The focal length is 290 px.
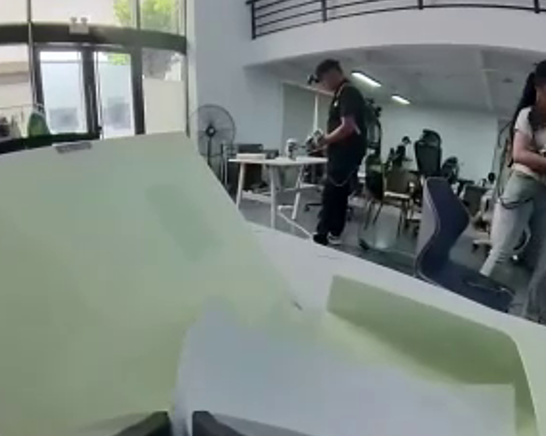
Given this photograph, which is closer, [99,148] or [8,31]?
[99,148]

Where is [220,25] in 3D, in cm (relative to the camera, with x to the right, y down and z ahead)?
(-82.0, -379.2, 532.0)

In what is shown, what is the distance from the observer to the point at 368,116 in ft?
8.760

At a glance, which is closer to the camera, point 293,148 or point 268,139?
point 293,148

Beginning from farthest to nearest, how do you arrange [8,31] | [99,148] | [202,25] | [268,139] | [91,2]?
[268,139]
[202,25]
[91,2]
[8,31]
[99,148]

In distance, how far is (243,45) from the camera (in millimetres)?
5852

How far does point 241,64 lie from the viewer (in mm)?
5911

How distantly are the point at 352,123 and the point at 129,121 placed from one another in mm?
3802

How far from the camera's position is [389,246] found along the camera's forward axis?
10.748 ft

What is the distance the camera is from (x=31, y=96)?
3227 mm

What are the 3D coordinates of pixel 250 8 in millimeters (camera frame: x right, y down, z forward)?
(-223, -4483, 5810)

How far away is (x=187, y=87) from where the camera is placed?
5292 millimetres

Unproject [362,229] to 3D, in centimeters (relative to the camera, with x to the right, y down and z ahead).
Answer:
(112.4, 13.0, 379.7)

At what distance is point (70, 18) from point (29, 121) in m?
1.842

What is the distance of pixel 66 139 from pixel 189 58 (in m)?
4.972

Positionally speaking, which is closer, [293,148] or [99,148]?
[99,148]

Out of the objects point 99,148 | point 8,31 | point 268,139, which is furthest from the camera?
point 268,139

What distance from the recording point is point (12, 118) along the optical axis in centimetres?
299.5

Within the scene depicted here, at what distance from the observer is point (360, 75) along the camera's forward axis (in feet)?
20.920

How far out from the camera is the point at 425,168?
3.615 m

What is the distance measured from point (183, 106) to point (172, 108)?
0.866ft

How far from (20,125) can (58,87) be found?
866mm

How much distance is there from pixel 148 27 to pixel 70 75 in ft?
5.524
